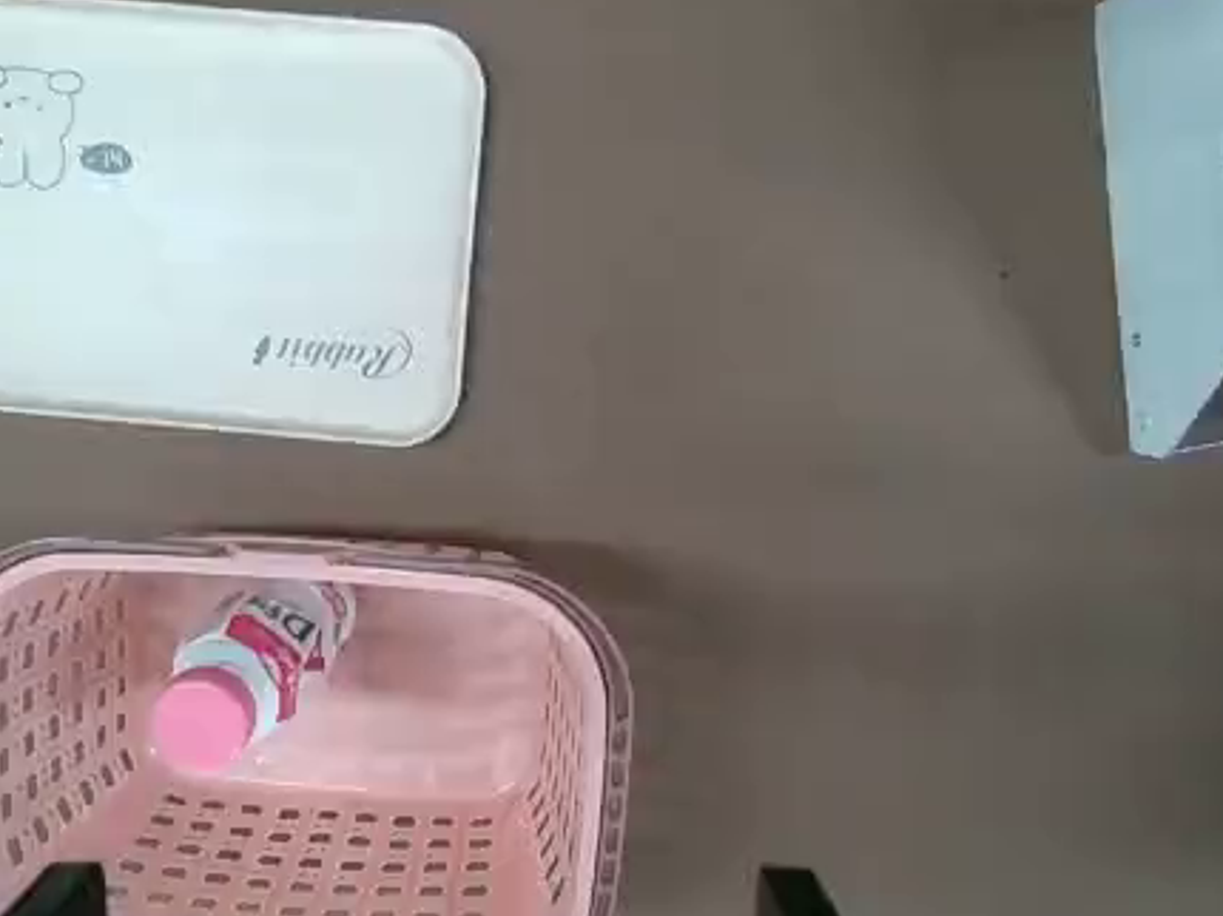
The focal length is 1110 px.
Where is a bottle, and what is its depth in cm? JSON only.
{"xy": [274, 638], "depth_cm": 48.9}
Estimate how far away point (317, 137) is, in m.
0.589
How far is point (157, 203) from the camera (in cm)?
59.8
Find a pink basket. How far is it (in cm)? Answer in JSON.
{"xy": [419, 837], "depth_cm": 61.8}
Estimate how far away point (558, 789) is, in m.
0.552
